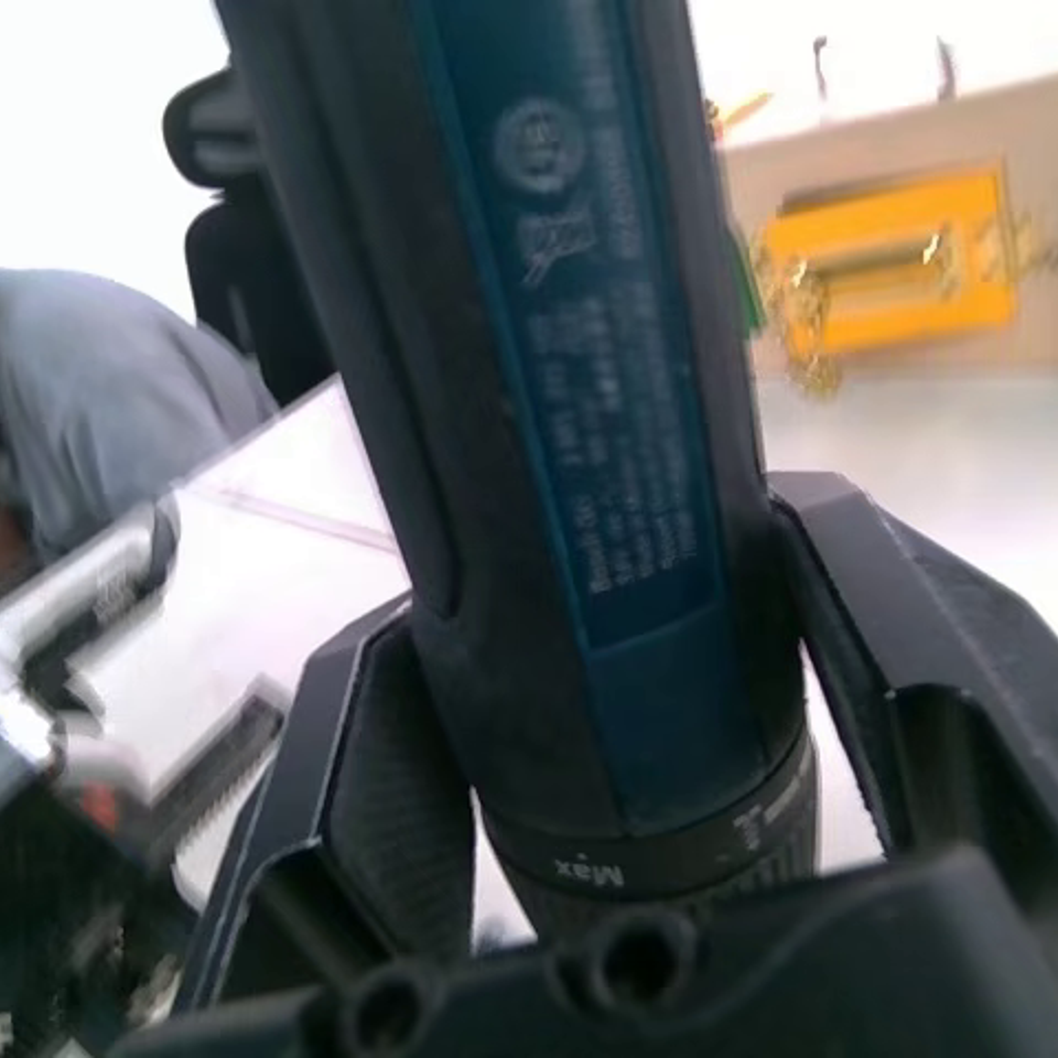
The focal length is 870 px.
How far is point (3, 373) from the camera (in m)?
0.867
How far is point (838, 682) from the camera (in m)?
0.064
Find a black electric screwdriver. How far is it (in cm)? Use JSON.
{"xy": [501, 203], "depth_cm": 5.6}
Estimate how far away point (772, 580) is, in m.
0.074
